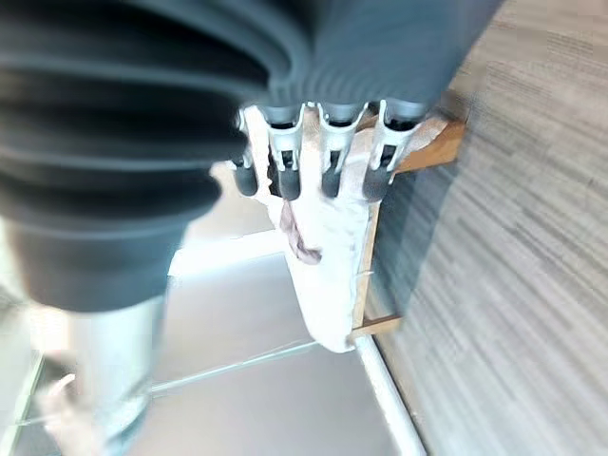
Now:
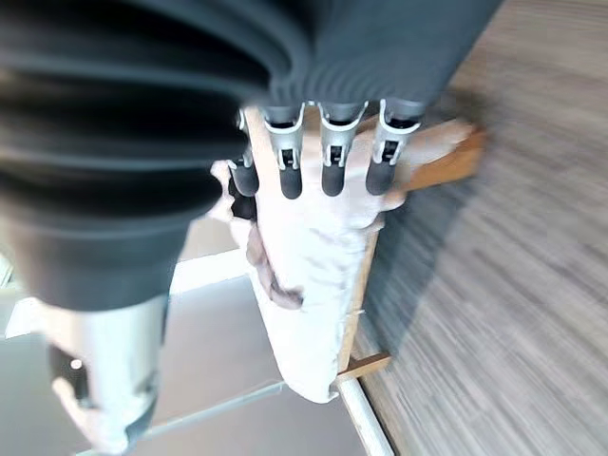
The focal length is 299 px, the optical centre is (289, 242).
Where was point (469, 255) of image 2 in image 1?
[455, 223]
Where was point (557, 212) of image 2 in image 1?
[510, 186]
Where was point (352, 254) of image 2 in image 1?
[360, 222]
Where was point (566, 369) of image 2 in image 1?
[519, 309]
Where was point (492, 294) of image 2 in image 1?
[470, 254]
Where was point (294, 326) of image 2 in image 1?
[314, 278]
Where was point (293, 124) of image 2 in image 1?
on the gripper
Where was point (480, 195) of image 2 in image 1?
[461, 174]
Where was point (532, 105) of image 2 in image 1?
[493, 105]
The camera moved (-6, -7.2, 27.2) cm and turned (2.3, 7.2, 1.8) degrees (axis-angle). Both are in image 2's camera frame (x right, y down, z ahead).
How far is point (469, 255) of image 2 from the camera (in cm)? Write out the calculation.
In image 1: (455, 223)
Lens distortion: small
Without the rotation = (455, 223) rotated by (-2.3, -7.2, -1.8) degrees = (408, 231)
Parallax in x = 408 - 469 = -61 px
Pixels from centre = 408 - 289 = 119 px
Depth = (focal length * move right - pixels from centre * move ahead) / parallax = (299 * (-6) - 119 * 27.2) / (-61) = (-1794 - 3236.8) / (-61) = -5030.8 / (-61) = 82.5 cm
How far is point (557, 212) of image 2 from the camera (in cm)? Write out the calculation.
In image 1: (510, 186)
Lens distortion: small
Without the rotation = (510, 186) rotated by (-2.3, -7.2, -1.8) degrees = (454, 196)
Parallax in x = 454 - 557 = -103 px
Pixels from centre = 454 - 289 = 165 px
Depth = (focal length * move right - pixels from centre * move ahead) / parallax = (299 * (-6) - 165 * 27.2) / (-103) = (-1794 - 4488) / (-103) = -6282 / (-103) = 61.0 cm
